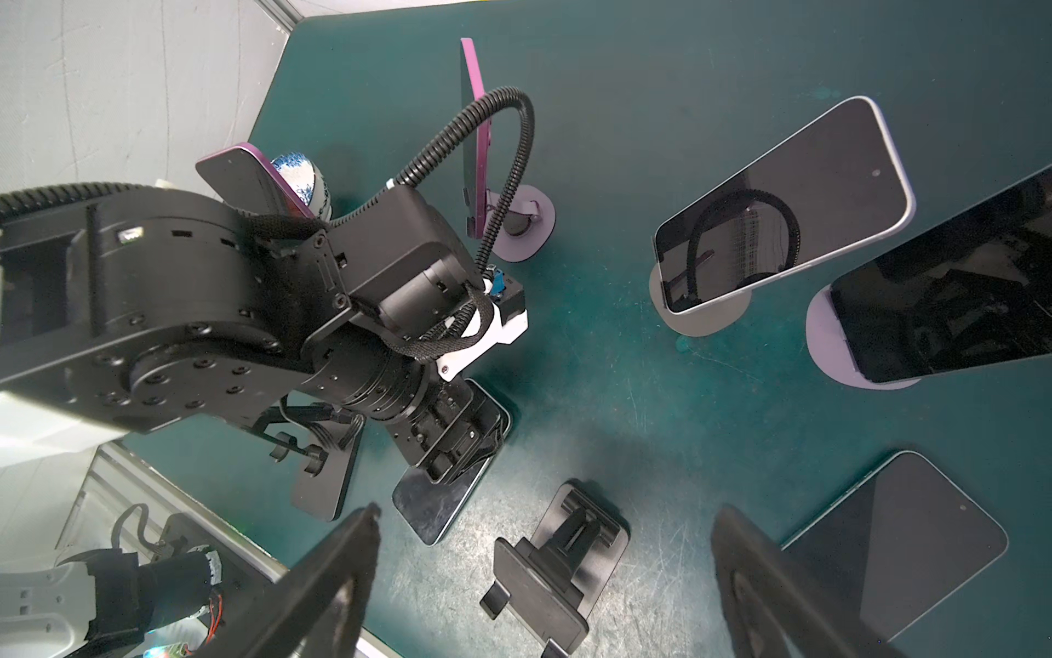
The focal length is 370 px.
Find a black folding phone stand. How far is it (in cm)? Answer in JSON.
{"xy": [553, 579], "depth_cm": 22.2}
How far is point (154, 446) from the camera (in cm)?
53.8
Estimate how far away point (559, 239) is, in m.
0.404
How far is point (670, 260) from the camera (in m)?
0.293
